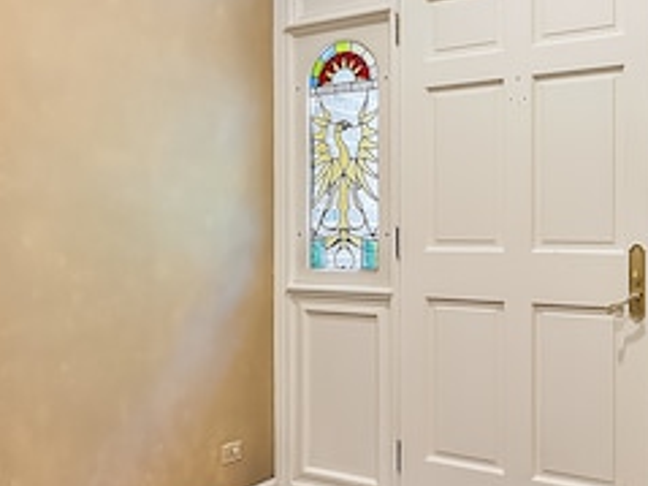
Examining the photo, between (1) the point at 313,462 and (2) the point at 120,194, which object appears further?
(1) the point at 313,462

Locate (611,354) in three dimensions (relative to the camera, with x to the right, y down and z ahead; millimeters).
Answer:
(974, 376, 2832)

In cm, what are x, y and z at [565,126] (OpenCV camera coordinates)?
(84, -41, 289)

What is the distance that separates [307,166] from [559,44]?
45.9 inches

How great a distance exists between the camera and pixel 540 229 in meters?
2.96

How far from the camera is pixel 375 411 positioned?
3.37 meters

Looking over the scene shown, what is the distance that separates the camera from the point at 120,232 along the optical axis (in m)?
2.87

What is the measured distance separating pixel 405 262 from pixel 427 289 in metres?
0.14

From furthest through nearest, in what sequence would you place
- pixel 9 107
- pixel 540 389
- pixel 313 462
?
pixel 313 462, pixel 540 389, pixel 9 107

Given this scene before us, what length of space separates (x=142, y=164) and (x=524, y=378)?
5.23ft

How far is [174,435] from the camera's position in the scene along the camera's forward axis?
3.10m

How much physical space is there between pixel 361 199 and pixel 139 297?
1017 mm

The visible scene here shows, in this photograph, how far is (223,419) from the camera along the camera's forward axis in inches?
131

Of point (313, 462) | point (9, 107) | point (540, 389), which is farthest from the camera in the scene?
point (313, 462)

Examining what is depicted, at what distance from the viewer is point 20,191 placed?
252 cm

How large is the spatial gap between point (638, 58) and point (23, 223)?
6.81ft

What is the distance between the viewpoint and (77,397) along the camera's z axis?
2.73m

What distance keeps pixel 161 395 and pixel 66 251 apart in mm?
698

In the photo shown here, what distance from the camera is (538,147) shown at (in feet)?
9.67

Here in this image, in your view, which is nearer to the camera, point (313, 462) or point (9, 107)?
point (9, 107)

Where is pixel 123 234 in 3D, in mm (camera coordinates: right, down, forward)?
(-719, -31, 2882)

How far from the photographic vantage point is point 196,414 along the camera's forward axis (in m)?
3.20

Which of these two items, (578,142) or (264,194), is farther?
(264,194)
